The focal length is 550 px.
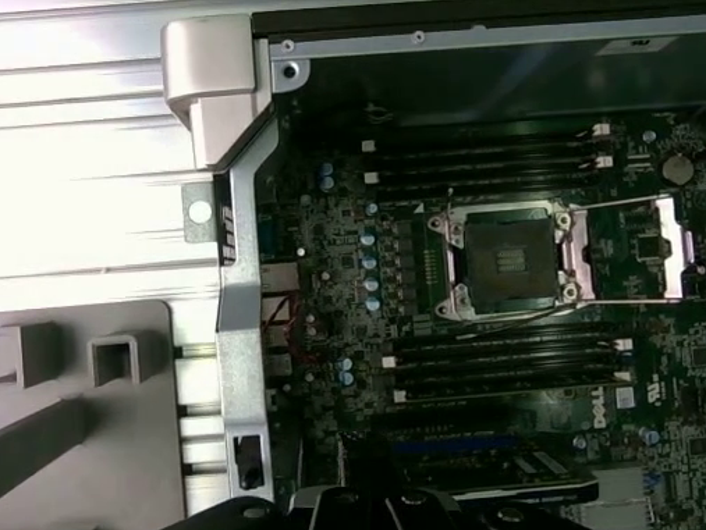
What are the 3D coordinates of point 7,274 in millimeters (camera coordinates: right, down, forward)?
(-235, 7, 361)

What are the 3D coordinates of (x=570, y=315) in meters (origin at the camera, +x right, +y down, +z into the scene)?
(0.140, 0.032, 0.363)

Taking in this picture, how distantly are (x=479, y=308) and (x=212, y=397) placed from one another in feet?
0.611

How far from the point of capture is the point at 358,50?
0.685 ft

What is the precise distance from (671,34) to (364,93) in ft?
0.439

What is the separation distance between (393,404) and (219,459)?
12.3 centimetres

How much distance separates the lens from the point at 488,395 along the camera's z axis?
14.05 inches

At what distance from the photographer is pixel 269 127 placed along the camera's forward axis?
220 millimetres

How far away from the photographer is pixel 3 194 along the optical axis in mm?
361

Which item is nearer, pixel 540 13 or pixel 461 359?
pixel 540 13

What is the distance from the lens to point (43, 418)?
0.311 meters

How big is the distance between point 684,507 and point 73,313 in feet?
1.383

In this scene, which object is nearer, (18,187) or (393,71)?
(393,71)

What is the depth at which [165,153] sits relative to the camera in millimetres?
368

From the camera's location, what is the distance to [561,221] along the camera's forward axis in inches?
14.17

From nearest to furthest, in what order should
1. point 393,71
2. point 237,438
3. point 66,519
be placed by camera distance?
point 237,438 → point 393,71 → point 66,519

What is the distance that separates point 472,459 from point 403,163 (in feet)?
0.610

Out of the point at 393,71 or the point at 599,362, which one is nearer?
the point at 393,71

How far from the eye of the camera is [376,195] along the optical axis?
1.163ft

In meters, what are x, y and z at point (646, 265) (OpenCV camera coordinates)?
(0.191, 0.000, 0.369)

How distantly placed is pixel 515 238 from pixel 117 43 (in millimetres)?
298

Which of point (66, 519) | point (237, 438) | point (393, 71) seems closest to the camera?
point (237, 438)

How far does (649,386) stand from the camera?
0.366m
